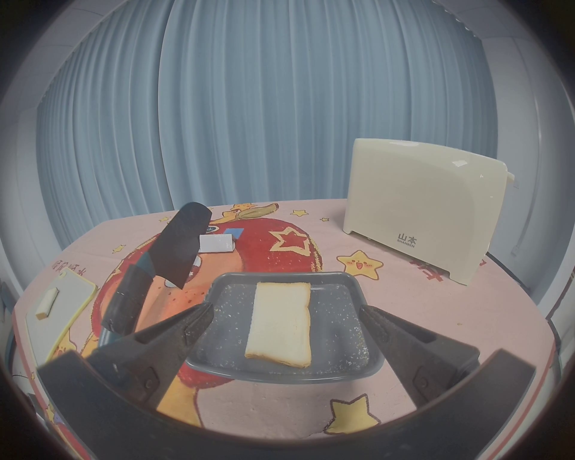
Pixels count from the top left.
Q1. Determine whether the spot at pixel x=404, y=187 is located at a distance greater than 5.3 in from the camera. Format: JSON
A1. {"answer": true}

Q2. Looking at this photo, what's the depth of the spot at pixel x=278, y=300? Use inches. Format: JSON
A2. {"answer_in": 5}

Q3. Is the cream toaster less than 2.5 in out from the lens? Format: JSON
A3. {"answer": false}

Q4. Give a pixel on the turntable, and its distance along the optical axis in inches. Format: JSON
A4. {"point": null, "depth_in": null}

